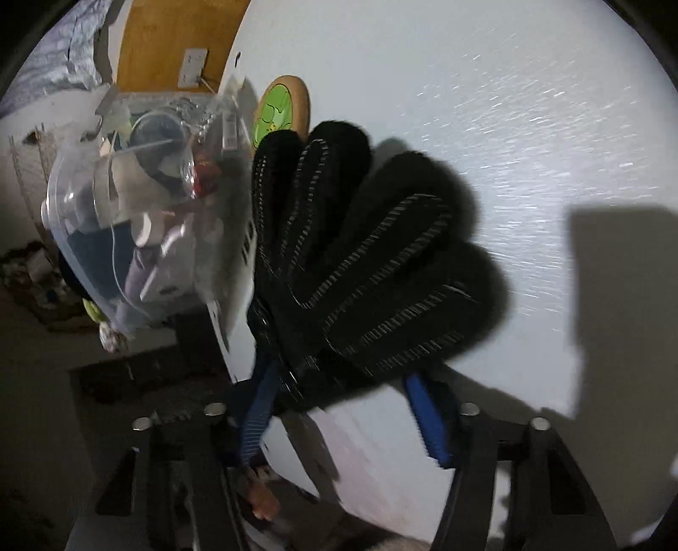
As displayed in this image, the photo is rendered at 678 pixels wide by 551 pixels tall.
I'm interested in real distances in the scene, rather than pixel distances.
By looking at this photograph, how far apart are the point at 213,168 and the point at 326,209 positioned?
20.5 centimetres

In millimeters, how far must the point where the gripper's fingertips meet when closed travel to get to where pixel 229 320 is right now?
327

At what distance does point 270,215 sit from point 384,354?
0.262 ft

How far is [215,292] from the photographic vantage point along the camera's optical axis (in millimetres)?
436

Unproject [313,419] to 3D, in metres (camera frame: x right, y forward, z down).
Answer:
(-0.023, 0.199, 0.107)

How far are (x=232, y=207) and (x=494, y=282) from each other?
0.902 feet

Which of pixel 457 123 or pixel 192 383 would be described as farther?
pixel 192 383

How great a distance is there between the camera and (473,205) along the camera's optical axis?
0.068m

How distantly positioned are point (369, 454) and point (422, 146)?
165 millimetres

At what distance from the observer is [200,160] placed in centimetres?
20.5

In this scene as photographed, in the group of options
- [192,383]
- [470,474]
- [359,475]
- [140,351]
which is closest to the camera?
[470,474]

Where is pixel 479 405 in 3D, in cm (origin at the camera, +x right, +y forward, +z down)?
(5.0, 7.8, 4.1)

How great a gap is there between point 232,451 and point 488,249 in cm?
9.8

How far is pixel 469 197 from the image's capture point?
68mm

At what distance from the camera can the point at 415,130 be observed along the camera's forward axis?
0.076 meters

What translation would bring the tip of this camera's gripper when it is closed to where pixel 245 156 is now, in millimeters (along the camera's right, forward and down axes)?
(-91, 82, -164)

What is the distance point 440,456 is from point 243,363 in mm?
380

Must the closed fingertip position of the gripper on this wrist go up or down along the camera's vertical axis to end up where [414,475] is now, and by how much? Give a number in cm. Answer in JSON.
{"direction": "down", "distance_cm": 6.3}

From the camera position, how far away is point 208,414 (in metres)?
0.073

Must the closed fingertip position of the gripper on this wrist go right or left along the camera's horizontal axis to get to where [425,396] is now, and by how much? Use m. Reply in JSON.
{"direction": "right", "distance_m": 0.029}

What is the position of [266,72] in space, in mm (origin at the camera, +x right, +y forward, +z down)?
(-62, 155, -182)

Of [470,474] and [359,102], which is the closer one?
[470,474]

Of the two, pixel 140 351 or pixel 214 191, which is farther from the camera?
pixel 140 351

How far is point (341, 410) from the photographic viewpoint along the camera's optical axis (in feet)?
0.507

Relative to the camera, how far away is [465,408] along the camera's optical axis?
7.5 centimetres

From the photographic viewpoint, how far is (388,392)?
0.118 m

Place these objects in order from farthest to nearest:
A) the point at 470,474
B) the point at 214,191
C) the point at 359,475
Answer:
1. the point at 214,191
2. the point at 359,475
3. the point at 470,474
